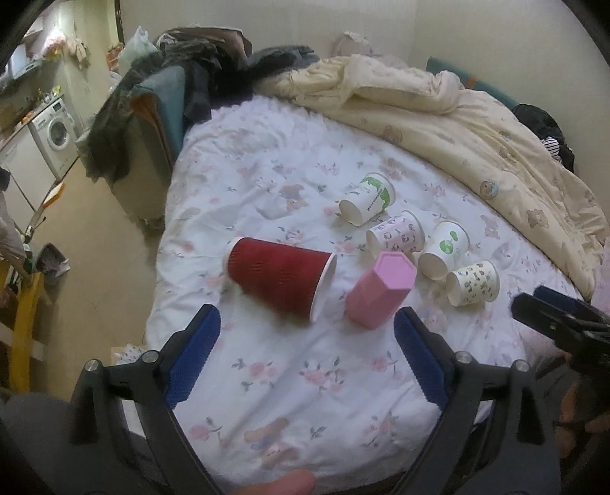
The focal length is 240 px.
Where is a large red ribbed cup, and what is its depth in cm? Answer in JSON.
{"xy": [293, 279], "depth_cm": 24.5}
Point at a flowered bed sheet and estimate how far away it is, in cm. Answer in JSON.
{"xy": [327, 397], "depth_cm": 22.2}
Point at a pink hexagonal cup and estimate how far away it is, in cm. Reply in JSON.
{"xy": [384, 286], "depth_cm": 22.5}
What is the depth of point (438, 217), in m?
0.42
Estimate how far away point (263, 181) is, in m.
0.43
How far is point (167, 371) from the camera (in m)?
0.06
